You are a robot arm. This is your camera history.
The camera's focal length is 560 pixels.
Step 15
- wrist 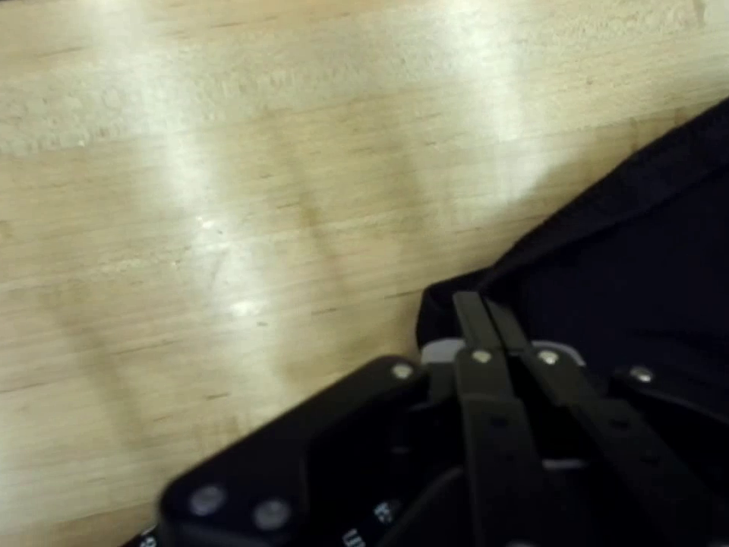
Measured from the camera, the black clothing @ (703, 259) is 19.9 centimeters away.
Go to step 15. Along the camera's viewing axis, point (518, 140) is 19.9 centimeters out.
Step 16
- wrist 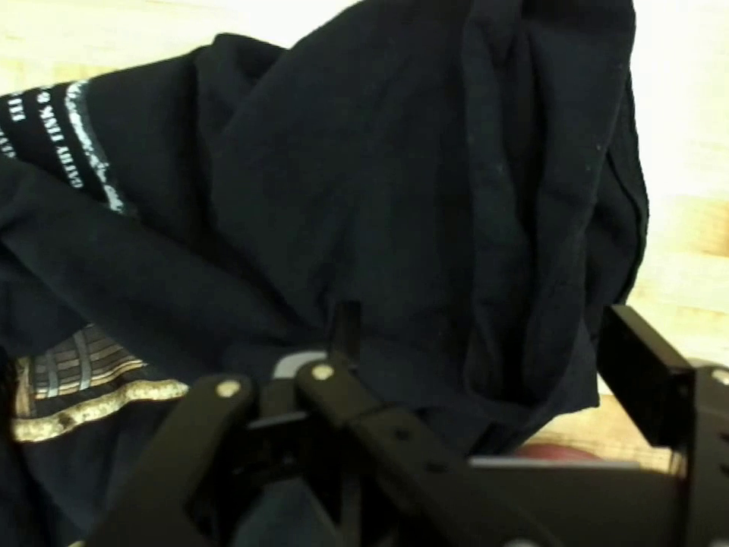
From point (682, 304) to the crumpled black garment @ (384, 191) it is 15.8 centimeters.
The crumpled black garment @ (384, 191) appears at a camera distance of 24.9 centimeters.
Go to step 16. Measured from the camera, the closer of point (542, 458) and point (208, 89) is point (208, 89).
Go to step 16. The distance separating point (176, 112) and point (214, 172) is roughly 3.3 centimeters.
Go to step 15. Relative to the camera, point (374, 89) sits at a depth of 19.4 centimeters.
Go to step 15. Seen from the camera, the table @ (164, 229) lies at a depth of 19.8 centimeters.
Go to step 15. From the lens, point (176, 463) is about 20.9 centimeters away.
